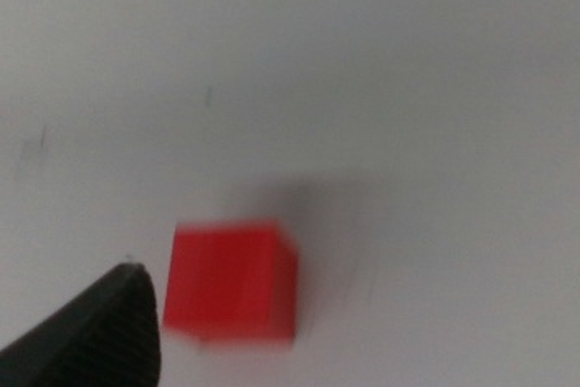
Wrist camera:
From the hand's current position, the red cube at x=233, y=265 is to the left.
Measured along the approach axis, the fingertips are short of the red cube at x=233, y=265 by 190 millimeters.
